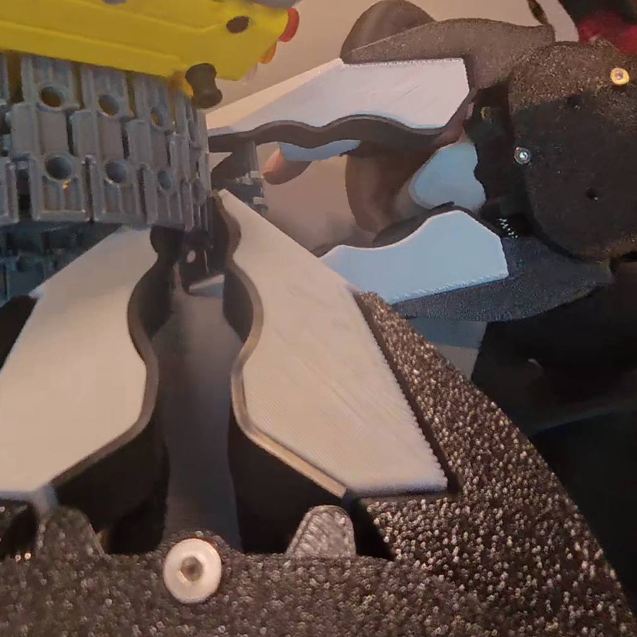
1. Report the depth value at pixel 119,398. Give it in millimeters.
It's 73 mm away.
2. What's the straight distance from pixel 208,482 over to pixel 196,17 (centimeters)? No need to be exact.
I get 15 cm.
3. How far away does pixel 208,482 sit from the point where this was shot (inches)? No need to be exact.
Approximately 7 in.
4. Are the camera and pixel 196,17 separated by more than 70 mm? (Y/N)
Y
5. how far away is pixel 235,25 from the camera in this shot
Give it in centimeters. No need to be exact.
Looks like 10 cm.
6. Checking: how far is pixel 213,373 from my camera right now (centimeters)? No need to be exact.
Around 20 cm.
